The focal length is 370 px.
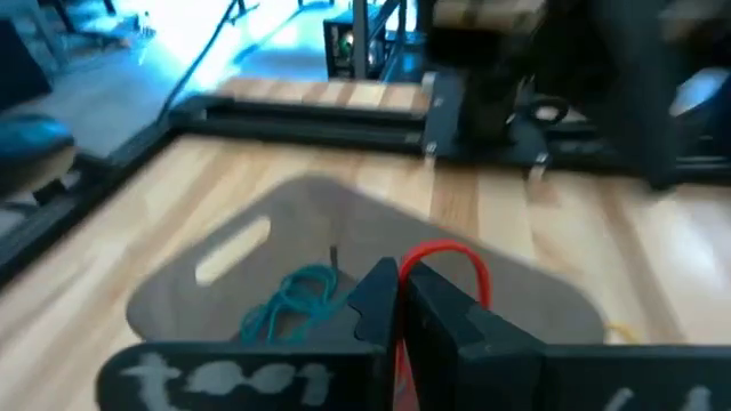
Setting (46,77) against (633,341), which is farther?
(46,77)

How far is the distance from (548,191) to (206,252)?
0.30 m

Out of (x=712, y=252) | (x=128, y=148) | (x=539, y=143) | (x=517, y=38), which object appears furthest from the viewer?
(x=128, y=148)

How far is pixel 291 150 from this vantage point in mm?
416

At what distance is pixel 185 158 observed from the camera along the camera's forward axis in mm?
414

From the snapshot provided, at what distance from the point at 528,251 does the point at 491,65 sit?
0.18 metres

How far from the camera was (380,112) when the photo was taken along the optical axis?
17.34 inches

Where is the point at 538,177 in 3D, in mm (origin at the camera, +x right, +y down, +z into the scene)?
(165, -31, 357)

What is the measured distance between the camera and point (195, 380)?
3.5 cm

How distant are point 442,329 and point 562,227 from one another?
0.943 feet

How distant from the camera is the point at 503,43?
0.521 ft

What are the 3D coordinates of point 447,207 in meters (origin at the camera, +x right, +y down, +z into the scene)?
(0.072, -0.002, 0.335)

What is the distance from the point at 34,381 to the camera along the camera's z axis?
0.750 feet

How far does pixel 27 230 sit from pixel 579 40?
411 mm

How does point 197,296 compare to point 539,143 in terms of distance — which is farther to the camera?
point 539,143

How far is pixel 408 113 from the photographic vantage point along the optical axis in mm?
434

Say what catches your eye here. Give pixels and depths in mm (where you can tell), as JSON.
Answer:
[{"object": "red rubber band", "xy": [449, 265]}, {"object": "bin", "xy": [229, 268], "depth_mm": 257}]

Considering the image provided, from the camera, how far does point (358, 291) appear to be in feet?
0.27
